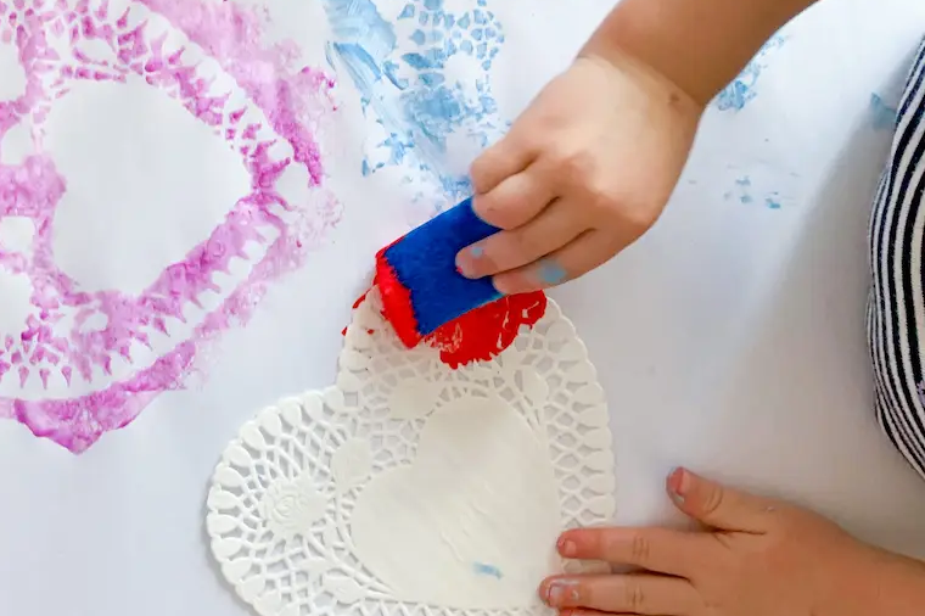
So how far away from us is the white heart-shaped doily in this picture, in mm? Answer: roughly 664 mm
